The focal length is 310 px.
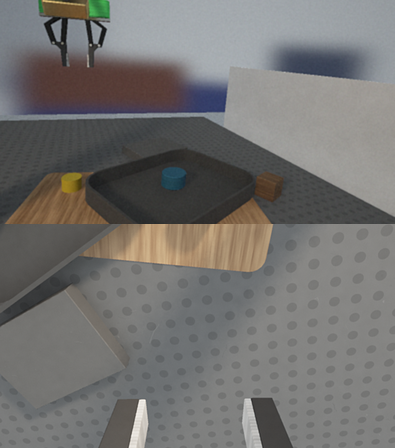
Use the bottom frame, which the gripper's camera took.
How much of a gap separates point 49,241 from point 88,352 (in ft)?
0.41

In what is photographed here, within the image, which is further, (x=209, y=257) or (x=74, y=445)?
(x=74, y=445)

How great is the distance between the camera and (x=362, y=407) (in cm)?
41.4

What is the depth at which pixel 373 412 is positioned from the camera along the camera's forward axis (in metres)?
0.42

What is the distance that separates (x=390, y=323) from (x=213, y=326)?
201 mm

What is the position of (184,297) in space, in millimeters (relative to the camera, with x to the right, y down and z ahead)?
(-15, -43, 342)

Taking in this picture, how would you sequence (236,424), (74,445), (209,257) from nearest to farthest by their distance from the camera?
(209,257) < (236,424) < (74,445)

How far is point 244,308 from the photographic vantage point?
0.35 m

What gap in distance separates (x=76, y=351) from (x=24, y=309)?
78 mm

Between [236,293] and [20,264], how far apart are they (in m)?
0.23

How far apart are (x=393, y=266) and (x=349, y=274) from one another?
0.146 feet

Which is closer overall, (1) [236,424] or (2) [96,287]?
(2) [96,287]

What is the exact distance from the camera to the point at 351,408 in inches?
16.37

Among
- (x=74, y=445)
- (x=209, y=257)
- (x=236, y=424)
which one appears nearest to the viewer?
(x=209, y=257)

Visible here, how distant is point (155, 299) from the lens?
0.34 m

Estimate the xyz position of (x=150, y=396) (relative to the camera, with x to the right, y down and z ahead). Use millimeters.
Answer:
(-62, 80, 413)

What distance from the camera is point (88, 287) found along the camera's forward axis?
33.8 centimetres

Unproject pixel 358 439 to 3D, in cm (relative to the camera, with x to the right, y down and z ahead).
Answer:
(23.0, 14.7, 44.4)

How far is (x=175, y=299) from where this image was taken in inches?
13.50

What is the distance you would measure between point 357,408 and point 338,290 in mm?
179

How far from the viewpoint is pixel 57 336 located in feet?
1.12

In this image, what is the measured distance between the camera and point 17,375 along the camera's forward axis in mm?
370
